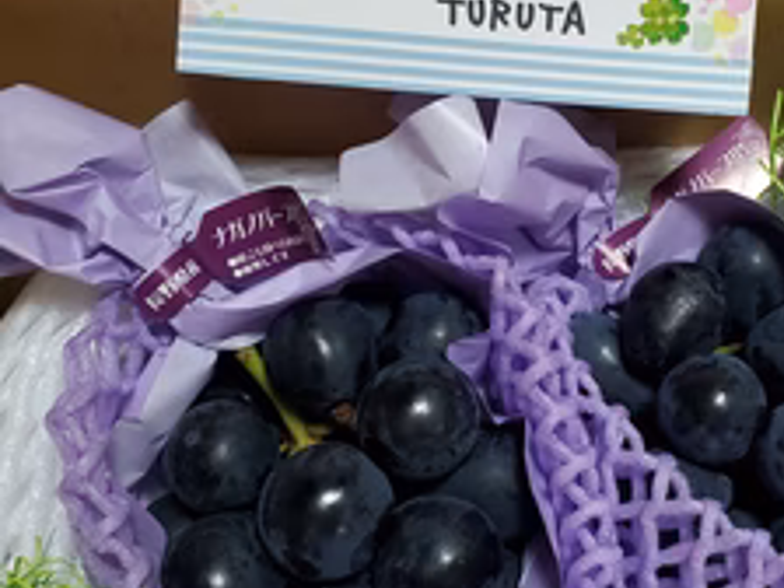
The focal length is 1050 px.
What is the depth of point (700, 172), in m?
0.27
